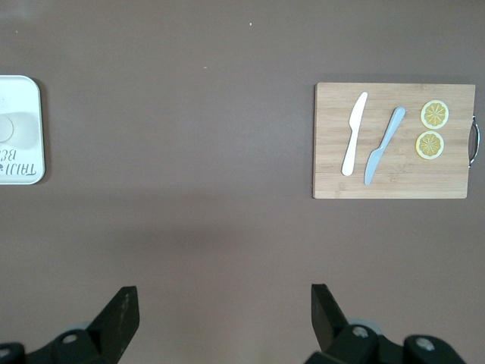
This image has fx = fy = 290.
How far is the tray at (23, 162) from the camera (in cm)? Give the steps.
Real span ~ 22.1 cm
Opposite edges: (22, 76), (22, 184)
Span in the image = 184 - 76 = 108 px
Distance = focal length * real span / span in the image = 290 * 22.1 / 108 = 59.3 cm
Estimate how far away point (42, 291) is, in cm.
63.6
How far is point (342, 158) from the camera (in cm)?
60.8
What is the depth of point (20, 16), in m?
0.582
